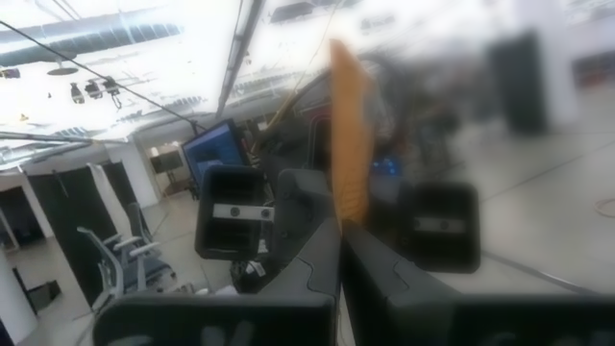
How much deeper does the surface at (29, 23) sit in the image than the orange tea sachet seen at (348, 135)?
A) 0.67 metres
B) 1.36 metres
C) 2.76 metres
C

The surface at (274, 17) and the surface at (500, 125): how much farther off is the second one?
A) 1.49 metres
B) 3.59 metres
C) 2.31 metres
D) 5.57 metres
A

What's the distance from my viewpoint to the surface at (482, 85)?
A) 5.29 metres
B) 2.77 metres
A

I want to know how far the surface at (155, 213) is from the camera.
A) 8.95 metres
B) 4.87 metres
B

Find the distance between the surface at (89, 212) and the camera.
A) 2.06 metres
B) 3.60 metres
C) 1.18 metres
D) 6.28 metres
B

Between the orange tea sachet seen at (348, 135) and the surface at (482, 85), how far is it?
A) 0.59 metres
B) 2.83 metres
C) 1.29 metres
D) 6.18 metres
D

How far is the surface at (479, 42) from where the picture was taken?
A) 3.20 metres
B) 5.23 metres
B

